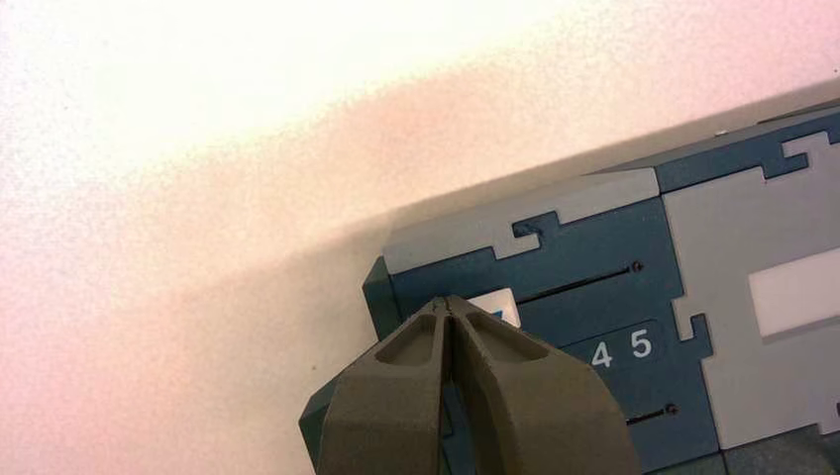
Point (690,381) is 0.086 meters above the table.
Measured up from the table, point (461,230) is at 0.086 meters.
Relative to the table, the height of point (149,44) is 0.000 meters.
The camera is 0.234 meters above the table.
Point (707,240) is 0.086 meters above the table.
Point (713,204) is 0.086 meters above the table.
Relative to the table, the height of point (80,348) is 0.000 meters.
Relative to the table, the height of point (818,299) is 0.085 meters.
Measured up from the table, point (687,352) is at 0.086 meters.
